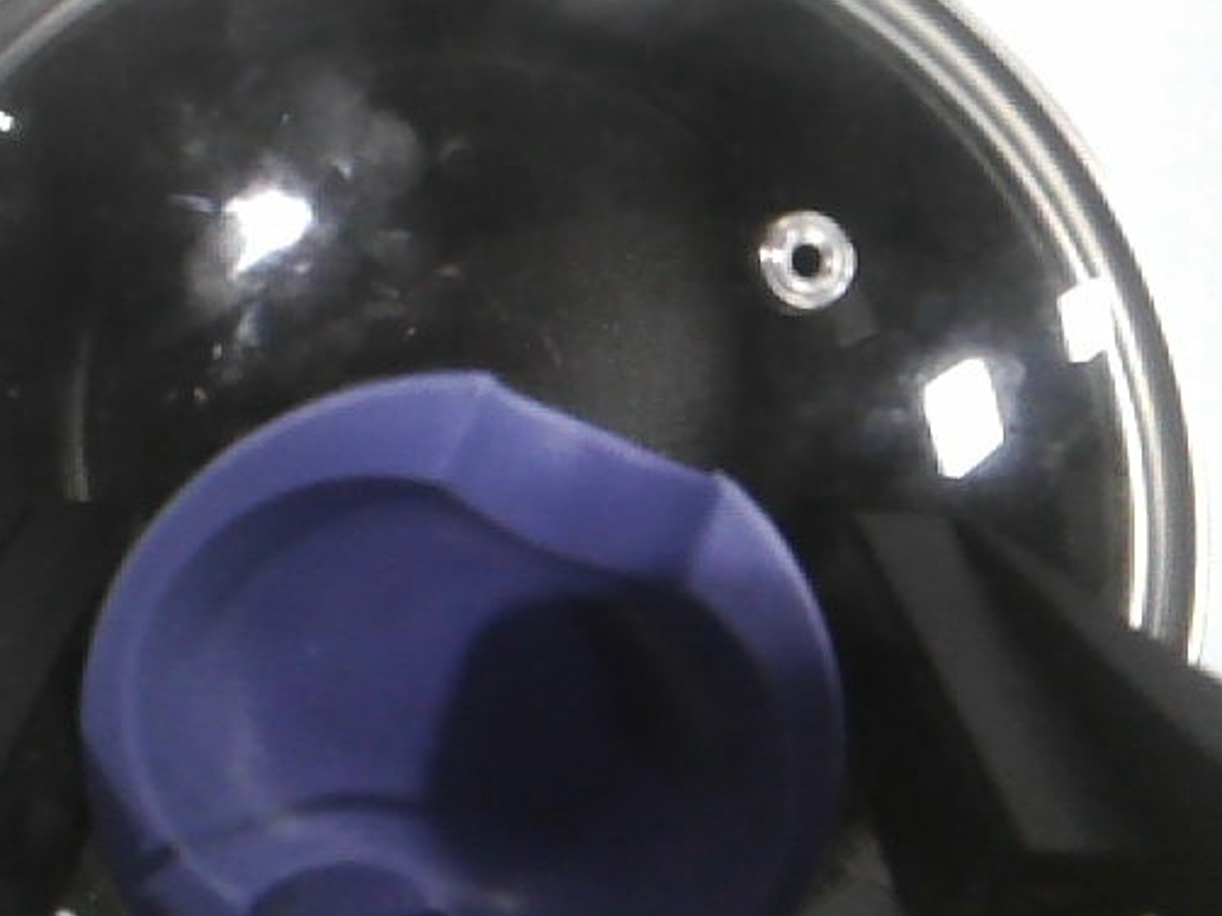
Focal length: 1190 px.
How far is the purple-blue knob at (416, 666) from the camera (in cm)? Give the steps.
Actual size ~ 5.3 cm
Edges: (86, 666), (836, 666)
Size in pixels = 836 - 86 = 750 px
Distance from the camera = focal length * actual size / size in pixels = 1190 * 5.3 / 750 = 8.4 cm
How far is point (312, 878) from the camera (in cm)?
8.3
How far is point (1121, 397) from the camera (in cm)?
15.7
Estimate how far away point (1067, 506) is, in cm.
16.3
